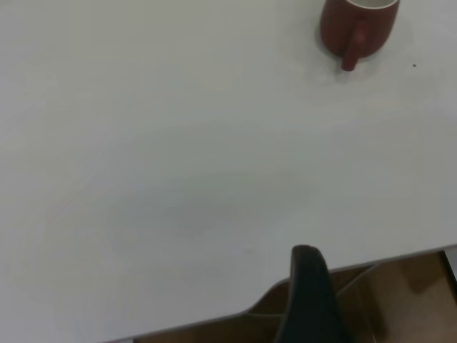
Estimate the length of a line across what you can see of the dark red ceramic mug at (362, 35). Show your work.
Real span: about 8.3 cm
Edges: (321, 35), (388, 35)
Span in the image = 388 - 321 = 67 px
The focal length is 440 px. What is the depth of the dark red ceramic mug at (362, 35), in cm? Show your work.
Distance = focal length * real span / span in the image = 440 * 8.3 / 67 = 54.5 cm
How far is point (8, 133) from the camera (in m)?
0.526
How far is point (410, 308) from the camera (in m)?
1.293
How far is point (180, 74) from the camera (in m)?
0.567
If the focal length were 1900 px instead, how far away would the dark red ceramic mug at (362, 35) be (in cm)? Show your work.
Distance = focal length * real span / span in the image = 1900 * 8.3 / 67 = 235.4 cm
